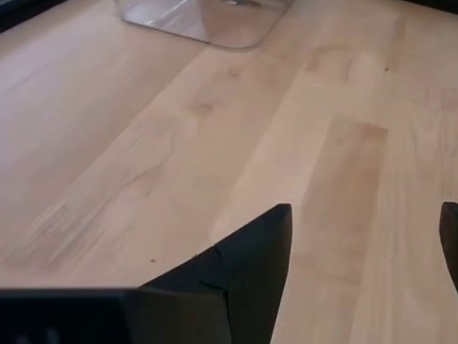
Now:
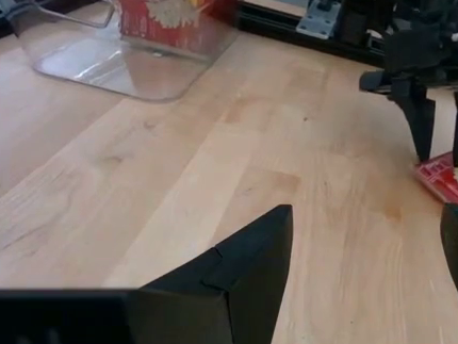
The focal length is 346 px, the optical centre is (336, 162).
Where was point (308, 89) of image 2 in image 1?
[385, 38]
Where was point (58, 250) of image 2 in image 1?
[169, 191]
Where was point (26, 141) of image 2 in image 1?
[126, 88]
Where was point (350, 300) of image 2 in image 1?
hidden
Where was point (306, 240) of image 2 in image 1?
[401, 191]
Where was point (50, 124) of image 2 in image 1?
[144, 72]
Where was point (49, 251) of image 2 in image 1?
[162, 192]
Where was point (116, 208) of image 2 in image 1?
[215, 153]
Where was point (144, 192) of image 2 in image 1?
[238, 139]
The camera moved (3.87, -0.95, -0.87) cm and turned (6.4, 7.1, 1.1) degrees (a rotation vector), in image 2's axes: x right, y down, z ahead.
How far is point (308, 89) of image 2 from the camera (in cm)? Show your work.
In image 1: (385, 38)
Lens distortion: small
Without the rotation = (385, 38) rotated by (-6.4, -7.1, -1.1) degrees = (339, 81)
Disparity in x = 339 - 308 = 31 px
Pixels from centre = 339 - 336 = 3 px
Depth = (focal length * move right - pixels from centre * move ahead) / disparity = (346 * 3.87 - 3 * (-0.87)) / 31 = (1339.02 - (-2.61)) / 31 = 1341.63 / 31 = 43.3 cm
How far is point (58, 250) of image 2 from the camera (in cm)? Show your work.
In image 1: (169, 191)
Lens distortion: small
Without the rotation = (169, 191) rotated by (-6.4, -7.1, -1.1) degrees = (110, 238)
Disparity in x = 110 - 58 = 52 px
Pixels from centre = 110 - 336 = -226 px
Depth = (focal length * move right - pixels from centre * move ahead) / disparity = (346 * 3.87 - (-226) * (-0.87)) / 52 = (1339.02 - 196.62) / 52 = 1142.4 / 52 = 22.0 cm
